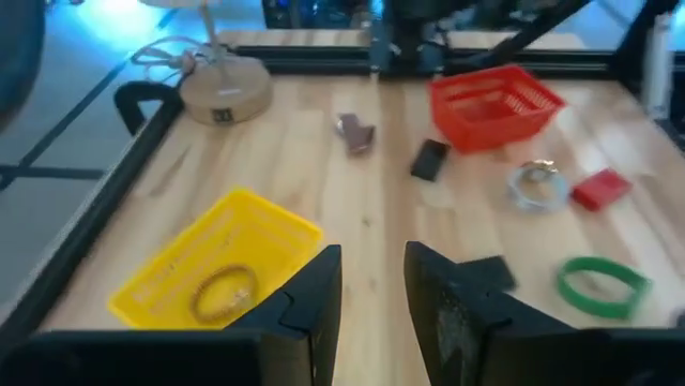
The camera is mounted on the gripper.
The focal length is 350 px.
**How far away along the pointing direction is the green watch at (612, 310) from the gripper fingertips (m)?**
around 0.152 metres

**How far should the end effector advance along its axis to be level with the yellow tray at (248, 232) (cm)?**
around 24.5 centimetres

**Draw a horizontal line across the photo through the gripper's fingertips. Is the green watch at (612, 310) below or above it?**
below

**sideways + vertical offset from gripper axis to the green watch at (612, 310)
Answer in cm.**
right by 22.4 centimetres; down by 14.1 centimetres

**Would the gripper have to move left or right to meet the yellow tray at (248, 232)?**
left

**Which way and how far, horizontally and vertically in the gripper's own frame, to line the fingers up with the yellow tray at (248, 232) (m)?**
left by 0.116 metres; down by 0.110 metres

